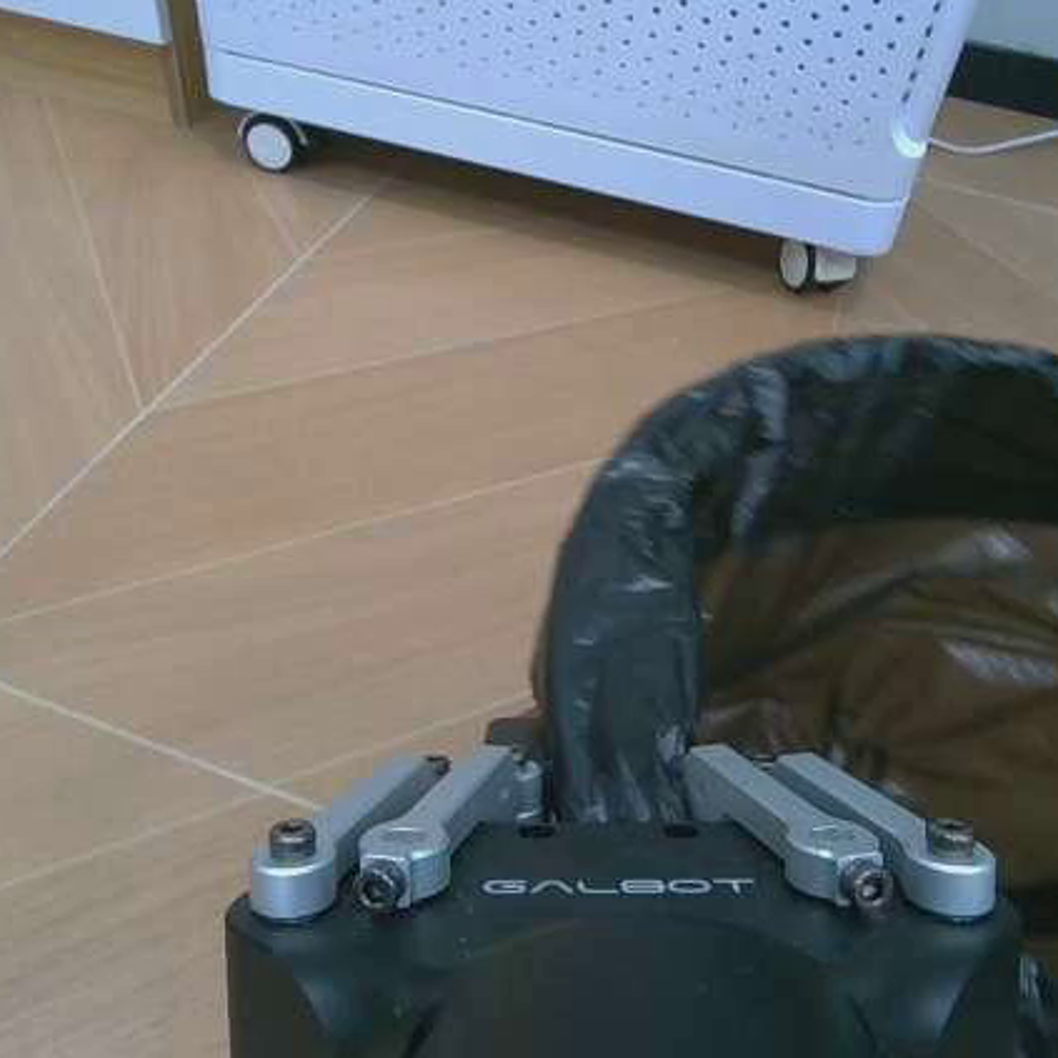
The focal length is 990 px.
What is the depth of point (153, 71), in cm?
88.0
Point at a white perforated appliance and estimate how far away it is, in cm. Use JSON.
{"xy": [736, 61], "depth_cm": 65.6}
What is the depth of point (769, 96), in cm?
66.4
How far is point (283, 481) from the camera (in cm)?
58.8
